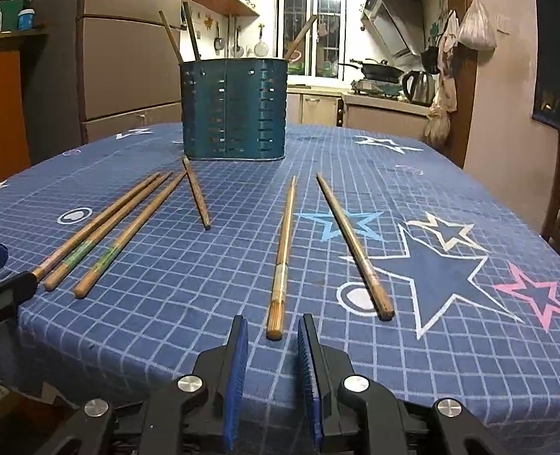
In this photo, of the teal slotted utensil holder at (234, 108) and the spot at (381, 359), the more distant one is the teal slotted utensil holder at (234, 108).
The distance from the camera to the spot at (131, 275) is 17 cm.
The depth of the spot at (204, 50) is 267 cm.
